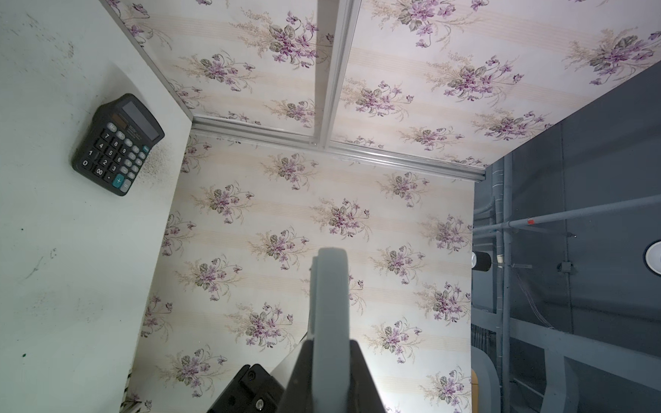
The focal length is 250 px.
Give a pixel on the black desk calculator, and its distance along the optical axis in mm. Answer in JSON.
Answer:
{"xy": [119, 145], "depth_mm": 436}

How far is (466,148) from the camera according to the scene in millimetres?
766

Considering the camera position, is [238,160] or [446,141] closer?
[446,141]

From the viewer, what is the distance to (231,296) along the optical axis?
0.732 meters

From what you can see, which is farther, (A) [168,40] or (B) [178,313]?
(B) [178,313]

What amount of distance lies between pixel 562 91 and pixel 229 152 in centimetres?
85.5

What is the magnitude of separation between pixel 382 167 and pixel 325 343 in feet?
2.675

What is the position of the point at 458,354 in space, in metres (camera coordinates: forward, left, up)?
(0.786, -0.403, -0.436)

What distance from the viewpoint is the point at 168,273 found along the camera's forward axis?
0.718 m

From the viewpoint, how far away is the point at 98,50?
39.8cm

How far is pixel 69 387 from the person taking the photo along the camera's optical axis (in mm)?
427

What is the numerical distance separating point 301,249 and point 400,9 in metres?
0.599

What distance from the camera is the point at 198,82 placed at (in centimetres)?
62.3

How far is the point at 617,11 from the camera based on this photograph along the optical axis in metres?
0.377

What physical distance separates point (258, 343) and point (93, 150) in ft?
1.905

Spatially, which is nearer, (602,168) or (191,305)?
(191,305)

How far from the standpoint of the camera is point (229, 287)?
735mm

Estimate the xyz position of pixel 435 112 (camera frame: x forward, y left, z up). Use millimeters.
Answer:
(633, -264, 221)
